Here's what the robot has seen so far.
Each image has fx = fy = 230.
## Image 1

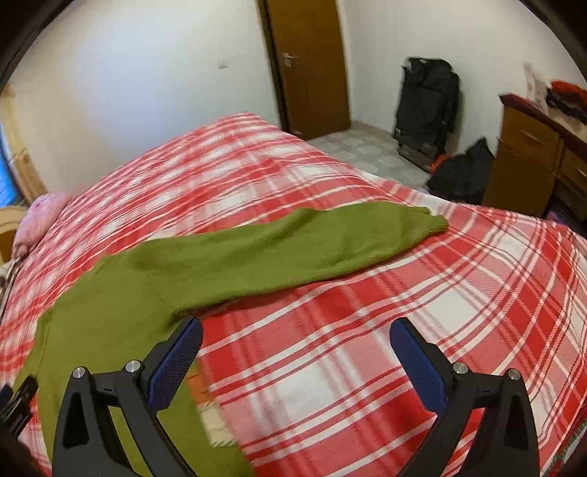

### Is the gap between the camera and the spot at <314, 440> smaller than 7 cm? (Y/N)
N

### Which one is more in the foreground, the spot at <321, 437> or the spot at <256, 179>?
the spot at <321, 437>

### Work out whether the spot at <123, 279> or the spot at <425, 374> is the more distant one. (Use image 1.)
the spot at <123, 279>

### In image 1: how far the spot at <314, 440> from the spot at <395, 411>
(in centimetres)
7.3 cm

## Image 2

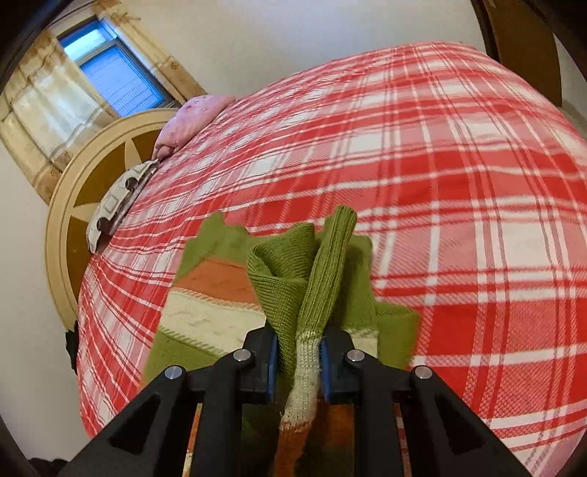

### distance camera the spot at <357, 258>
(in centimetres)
14.7 cm

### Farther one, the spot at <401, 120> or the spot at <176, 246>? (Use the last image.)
the spot at <176, 246>

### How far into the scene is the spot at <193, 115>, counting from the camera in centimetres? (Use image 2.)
111.9 cm

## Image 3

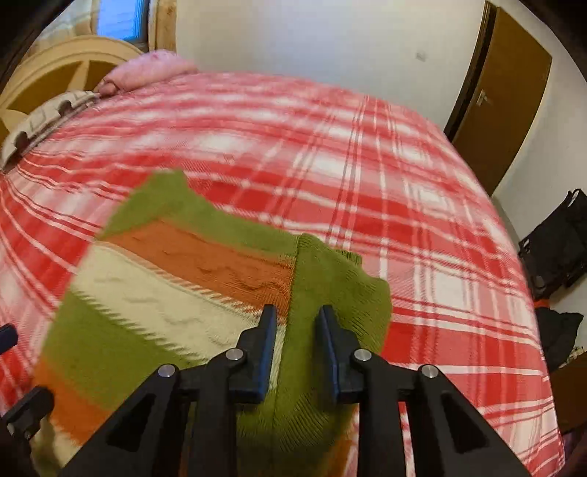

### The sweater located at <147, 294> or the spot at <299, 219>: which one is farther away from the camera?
the spot at <299, 219>

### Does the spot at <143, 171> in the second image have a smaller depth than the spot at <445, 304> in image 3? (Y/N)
N

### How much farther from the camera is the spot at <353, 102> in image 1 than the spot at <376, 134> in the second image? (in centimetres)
200.0 cm

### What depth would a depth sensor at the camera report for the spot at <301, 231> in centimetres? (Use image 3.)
22.0 cm

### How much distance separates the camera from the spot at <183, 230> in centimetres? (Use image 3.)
15.4 cm

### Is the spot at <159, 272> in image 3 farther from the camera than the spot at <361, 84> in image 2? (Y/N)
N

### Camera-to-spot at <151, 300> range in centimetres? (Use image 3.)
11.5 cm

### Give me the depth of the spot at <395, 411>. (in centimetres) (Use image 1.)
14.1 cm

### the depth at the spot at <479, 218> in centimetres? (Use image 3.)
30.1 cm

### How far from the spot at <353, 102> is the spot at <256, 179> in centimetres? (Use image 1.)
260.0 cm

